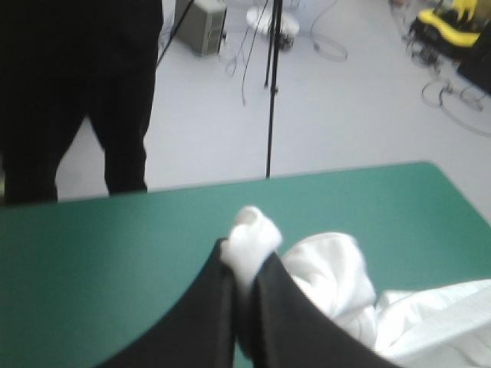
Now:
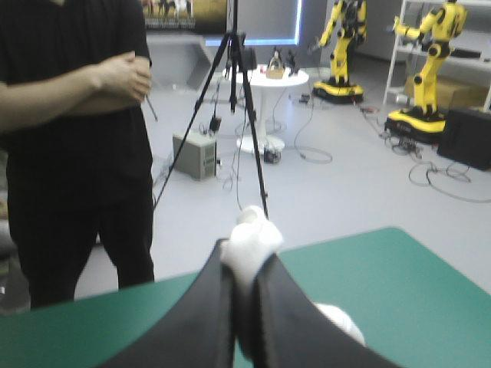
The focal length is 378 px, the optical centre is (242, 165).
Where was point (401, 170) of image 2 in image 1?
[416, 85]
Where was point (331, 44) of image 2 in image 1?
out of view
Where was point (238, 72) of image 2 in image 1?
out of view
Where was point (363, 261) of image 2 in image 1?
[392, 196]
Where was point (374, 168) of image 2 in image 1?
[390, 75]
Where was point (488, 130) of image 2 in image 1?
out of view
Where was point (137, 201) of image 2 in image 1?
[137, 78]
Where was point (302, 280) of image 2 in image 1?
[323, 210]
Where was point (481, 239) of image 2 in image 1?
[480, 171]
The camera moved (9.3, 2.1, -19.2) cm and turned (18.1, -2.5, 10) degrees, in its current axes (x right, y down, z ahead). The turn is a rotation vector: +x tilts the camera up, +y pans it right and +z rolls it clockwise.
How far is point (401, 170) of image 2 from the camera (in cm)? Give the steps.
Match in image 1: (416, 85)
Lens distortion: small
With the camera's turn undone = (416, 85) rotated by (-18.1, 2.5, -10) degrees = (425, 175)
Disparity in x = 425 − 401 = 24 px
Pixels from centre = 425 − 242 = 183 px
Depth = (focal length × move right − pixels from centre × move ahead) / disparity = (378 × 9.3 − 183 × (-19.2)) / 24 = (3515.4 − (-3513.6)) / 24 = 7029 / 24 = 292.9 cm
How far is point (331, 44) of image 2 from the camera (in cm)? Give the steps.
Match in image 1: out of view, so can't triangulate
Estimated depth ≈ 427.1 cm
